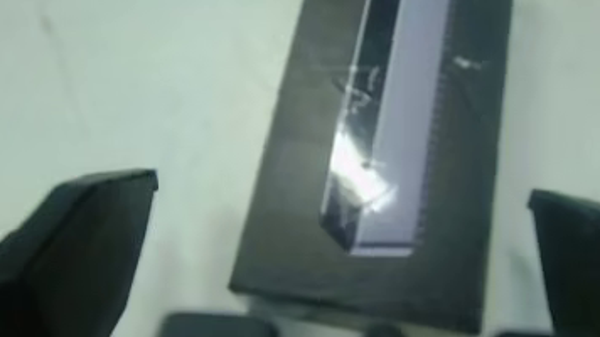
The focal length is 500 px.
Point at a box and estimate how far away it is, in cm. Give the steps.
Location: (368, 219)
Edge pixels: (277, 107), (498, 130)
Size in pixels = sqrt((498 - 277)**2 + (130 - 107)**2) = 222 px
Physical size ~ 5.2 cm
Distance = focal length * physical size / size in pixels = 500 * 5.2 / 222 = 11.7 cm
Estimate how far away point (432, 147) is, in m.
0.113
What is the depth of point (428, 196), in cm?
10.9
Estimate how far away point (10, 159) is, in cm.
13.8
